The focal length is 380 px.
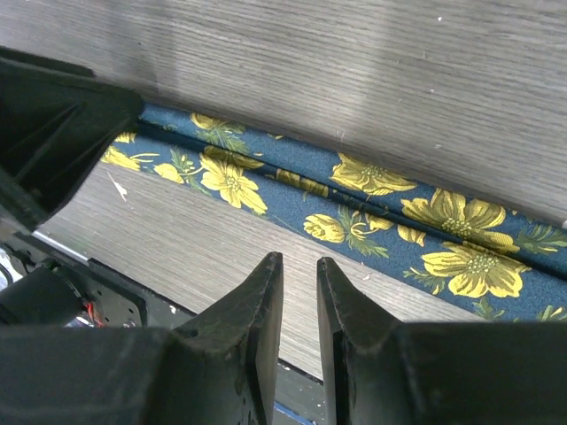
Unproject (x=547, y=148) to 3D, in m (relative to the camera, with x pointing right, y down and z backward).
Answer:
(0.101, -0.025, -0.140)

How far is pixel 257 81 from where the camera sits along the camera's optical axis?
18.8cm

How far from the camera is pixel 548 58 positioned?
0.415 feet

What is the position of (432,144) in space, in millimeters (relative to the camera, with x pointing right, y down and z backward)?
(64, -29, -161)

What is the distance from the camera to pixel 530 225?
0.15 metres

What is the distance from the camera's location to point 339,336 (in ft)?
0.23

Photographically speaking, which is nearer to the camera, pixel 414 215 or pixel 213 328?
pixel 213 328

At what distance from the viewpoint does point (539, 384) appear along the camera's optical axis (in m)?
0.03

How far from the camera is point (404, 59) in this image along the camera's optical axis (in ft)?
0.49

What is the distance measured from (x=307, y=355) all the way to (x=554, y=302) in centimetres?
17.3

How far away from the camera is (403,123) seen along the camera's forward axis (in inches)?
6.41

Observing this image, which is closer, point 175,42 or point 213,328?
point 213,328

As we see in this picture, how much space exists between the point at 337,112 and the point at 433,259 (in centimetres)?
8.1

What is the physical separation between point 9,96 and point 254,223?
0.13 m

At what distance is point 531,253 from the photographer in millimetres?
156

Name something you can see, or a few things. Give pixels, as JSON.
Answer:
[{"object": "tie", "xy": [361, 204]}]

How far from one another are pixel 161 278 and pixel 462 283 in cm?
24.2

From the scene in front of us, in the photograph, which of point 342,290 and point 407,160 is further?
point 407,160
